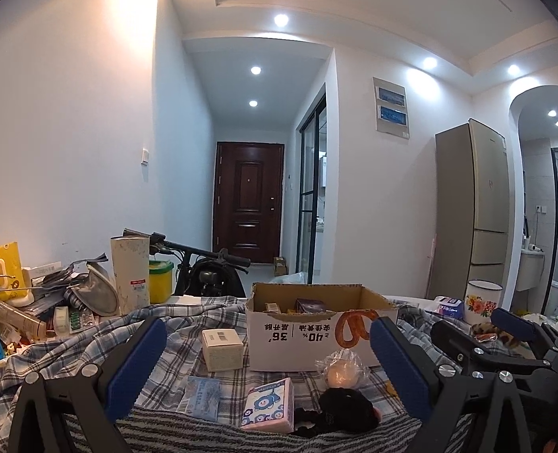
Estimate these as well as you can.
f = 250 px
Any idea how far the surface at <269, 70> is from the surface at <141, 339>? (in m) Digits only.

2.70

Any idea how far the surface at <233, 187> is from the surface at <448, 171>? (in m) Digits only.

3.39

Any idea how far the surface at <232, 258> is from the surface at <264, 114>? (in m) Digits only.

3.20

